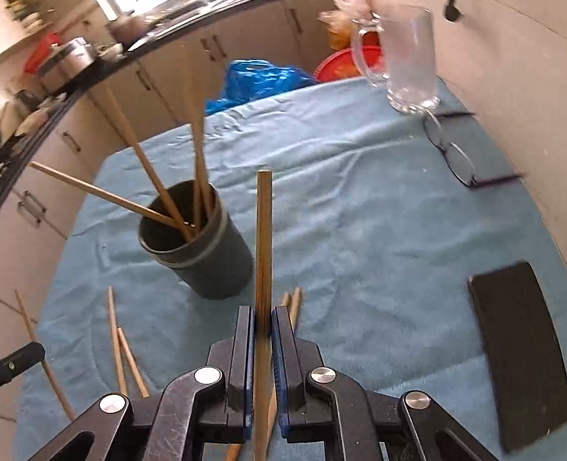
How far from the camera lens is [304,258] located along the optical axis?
0.31 m

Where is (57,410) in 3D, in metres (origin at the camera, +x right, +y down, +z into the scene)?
(-0.282, 0.231, 0.258)

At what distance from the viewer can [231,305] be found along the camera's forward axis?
0.979 feet

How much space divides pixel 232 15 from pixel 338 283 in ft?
4.25

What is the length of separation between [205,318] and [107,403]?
0.24 metres

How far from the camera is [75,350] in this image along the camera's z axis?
0.31m

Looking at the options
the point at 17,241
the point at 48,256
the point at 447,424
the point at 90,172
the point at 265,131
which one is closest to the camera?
the point at 447,424

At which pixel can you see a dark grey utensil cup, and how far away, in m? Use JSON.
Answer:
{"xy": [203, 250], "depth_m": 0.243}

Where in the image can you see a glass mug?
(407, 60)

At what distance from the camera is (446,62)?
0.58 m

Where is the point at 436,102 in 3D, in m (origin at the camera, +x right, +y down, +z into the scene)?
(0.233, -0.191, 0.391)

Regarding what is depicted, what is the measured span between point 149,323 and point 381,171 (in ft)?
1.06

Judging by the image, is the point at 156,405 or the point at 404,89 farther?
the point at 404,89

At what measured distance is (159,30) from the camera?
1.31 meters

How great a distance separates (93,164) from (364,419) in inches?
62.33

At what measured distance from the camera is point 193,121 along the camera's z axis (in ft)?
0.76

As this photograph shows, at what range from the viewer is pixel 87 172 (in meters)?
1.22

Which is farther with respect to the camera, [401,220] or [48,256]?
[48,256]

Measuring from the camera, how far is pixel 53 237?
969mm

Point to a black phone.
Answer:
(519, 354)
